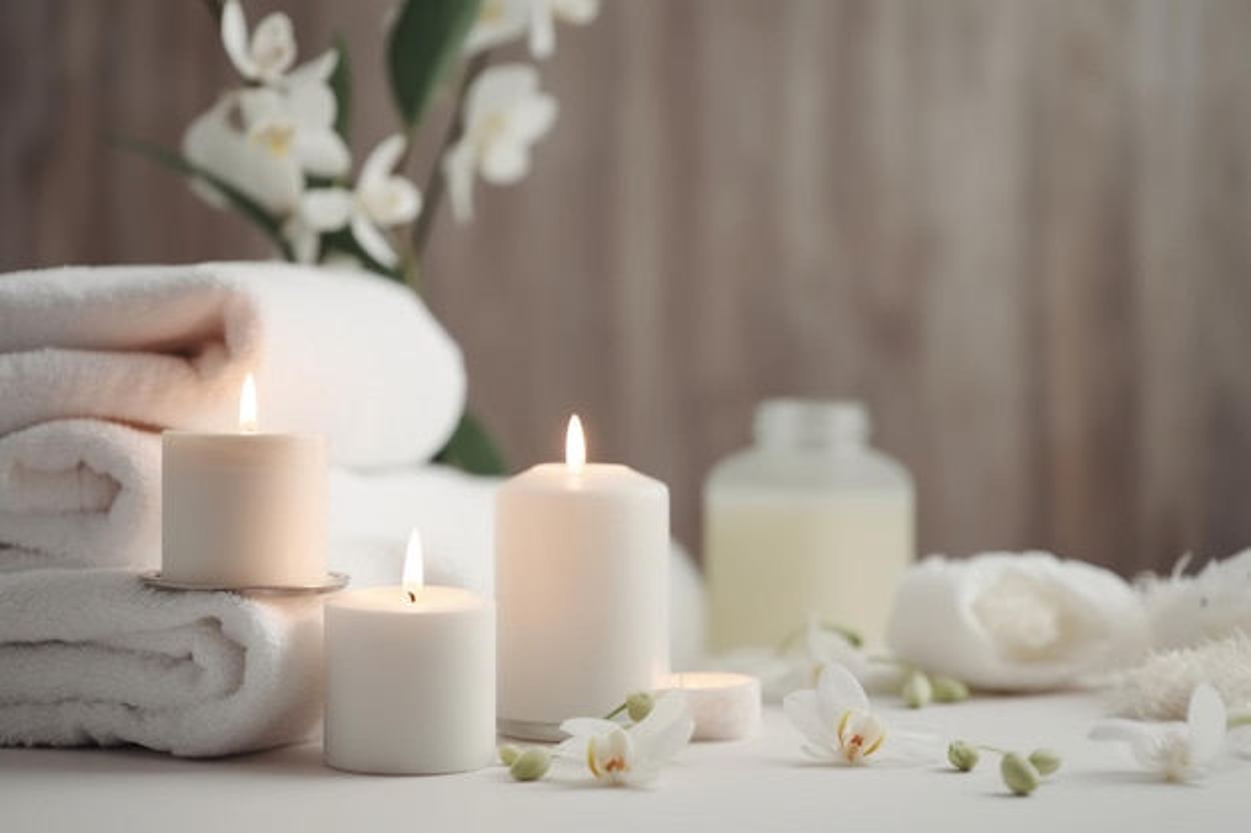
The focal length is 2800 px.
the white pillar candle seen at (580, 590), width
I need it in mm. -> It's about 64 mm across.
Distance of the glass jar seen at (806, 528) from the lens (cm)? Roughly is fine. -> 140 cm.
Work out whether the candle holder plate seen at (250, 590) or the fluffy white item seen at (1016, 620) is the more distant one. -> It's the fluffy white item.
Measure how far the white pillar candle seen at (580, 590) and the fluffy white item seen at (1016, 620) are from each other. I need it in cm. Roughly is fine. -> Best guess: 24 cm.
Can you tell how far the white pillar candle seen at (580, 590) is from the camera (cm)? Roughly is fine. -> It's 103 cm away.
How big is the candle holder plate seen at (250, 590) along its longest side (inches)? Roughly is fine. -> About 3 in.
